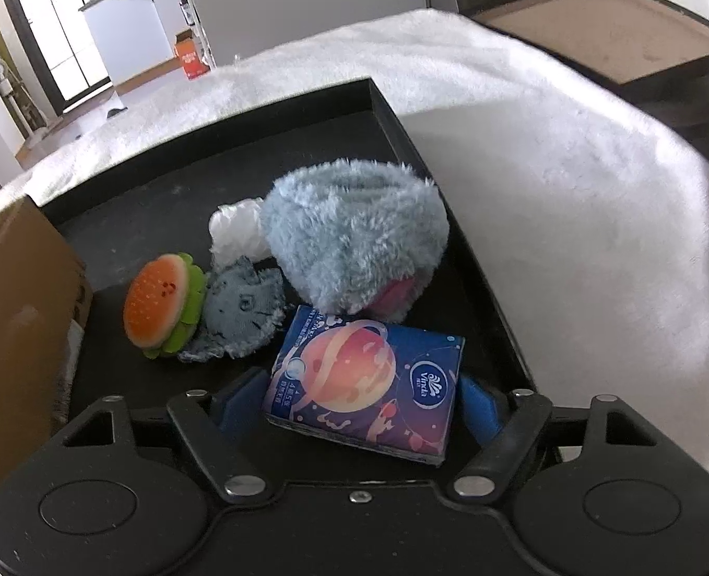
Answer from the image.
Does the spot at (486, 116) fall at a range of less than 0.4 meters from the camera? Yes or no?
yes
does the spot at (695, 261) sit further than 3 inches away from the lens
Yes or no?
yes
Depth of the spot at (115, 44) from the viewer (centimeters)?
about 169.5 centimeters
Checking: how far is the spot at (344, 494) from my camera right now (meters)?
about 0.056 meters
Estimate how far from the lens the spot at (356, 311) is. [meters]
about 0.142 meters
